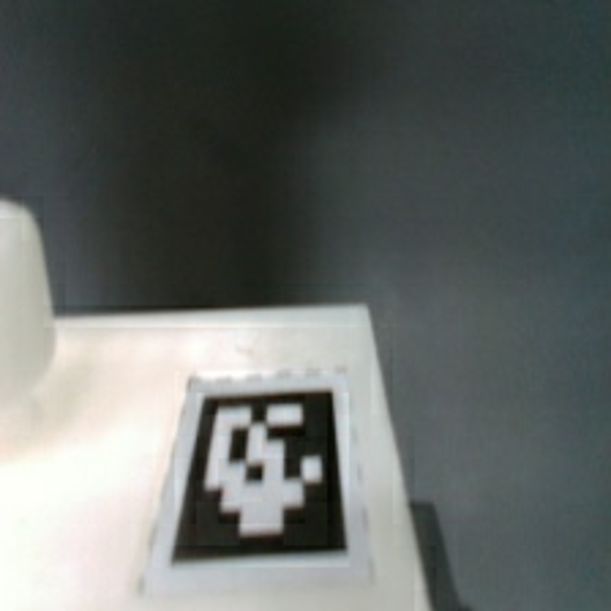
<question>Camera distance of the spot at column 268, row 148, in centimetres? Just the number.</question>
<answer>12</answer>
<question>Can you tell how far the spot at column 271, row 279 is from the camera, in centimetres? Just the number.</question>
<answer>13</answer>
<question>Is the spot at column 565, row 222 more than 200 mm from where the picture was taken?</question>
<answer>No</answer>
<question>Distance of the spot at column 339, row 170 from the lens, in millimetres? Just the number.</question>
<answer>125</answer>
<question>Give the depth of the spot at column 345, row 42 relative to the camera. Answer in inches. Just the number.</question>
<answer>5</answer>
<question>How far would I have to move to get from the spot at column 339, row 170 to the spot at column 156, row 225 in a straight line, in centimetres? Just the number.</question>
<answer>5</answer>
